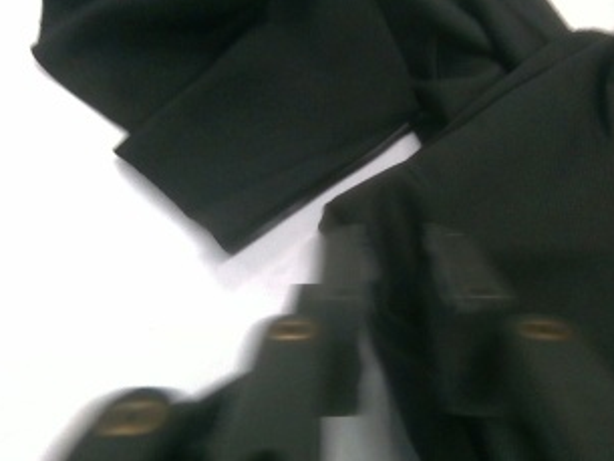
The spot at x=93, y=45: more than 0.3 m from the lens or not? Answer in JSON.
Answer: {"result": false}
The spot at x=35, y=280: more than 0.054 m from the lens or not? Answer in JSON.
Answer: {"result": true}
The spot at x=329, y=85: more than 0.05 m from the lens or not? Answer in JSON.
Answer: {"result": true}
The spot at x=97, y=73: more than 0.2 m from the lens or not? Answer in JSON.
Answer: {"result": false}
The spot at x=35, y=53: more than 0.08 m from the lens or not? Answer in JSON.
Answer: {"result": true}
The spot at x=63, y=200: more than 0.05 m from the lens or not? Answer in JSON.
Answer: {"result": true}
